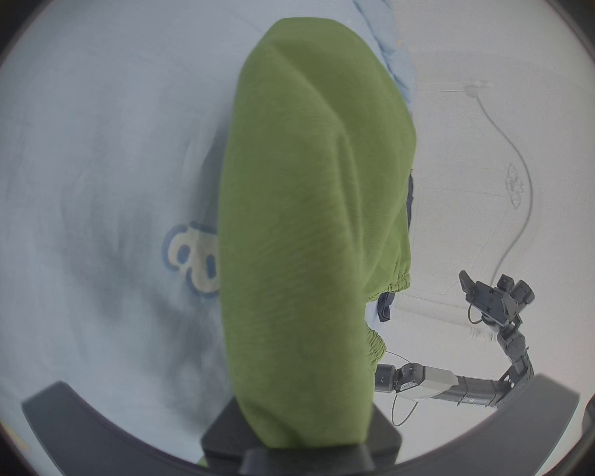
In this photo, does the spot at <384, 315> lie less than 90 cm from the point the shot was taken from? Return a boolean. true
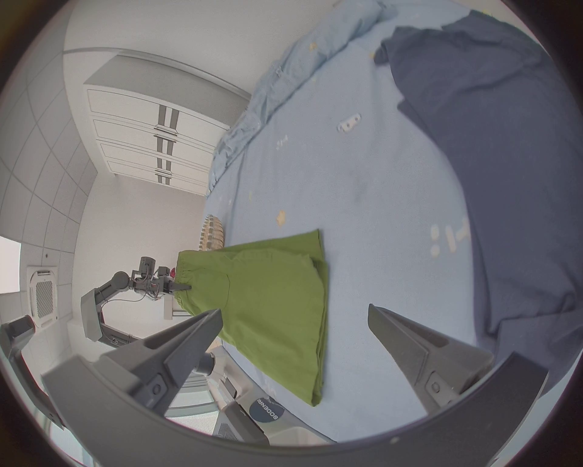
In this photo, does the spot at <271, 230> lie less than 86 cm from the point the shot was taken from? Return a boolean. true
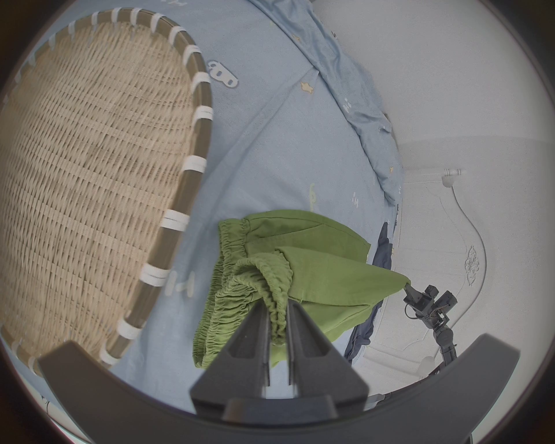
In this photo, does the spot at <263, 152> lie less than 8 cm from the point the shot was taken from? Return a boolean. false
